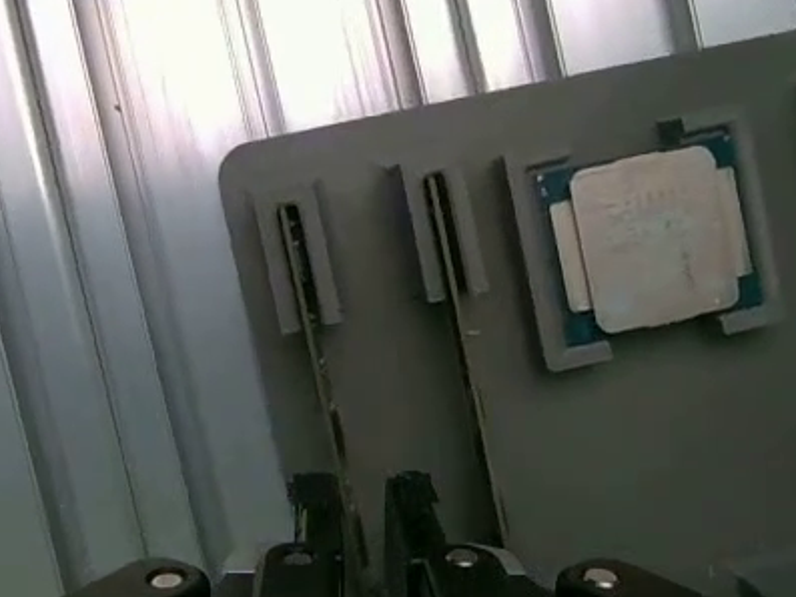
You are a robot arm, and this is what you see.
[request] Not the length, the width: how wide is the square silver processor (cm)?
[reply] 4.7
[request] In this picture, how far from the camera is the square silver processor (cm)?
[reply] 19.8
